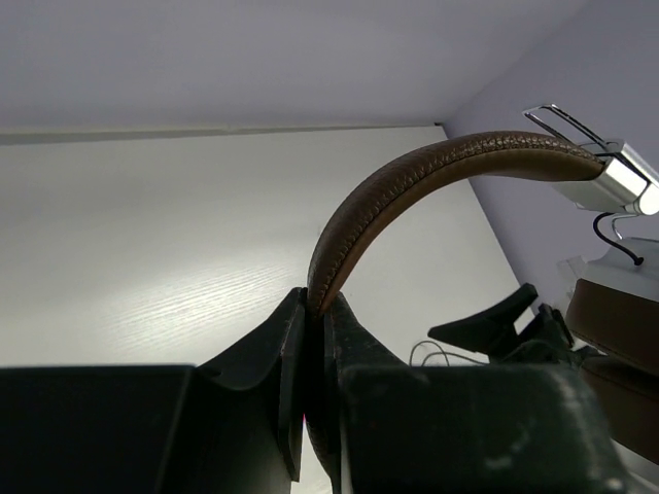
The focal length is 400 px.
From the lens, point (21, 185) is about 45.7 centimeters away.
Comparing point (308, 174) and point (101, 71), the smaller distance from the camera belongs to point (101, 71).
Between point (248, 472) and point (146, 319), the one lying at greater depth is point (146, 319).
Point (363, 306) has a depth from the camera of 64.8 centimeters.
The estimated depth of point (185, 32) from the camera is 44.4 centimeters.
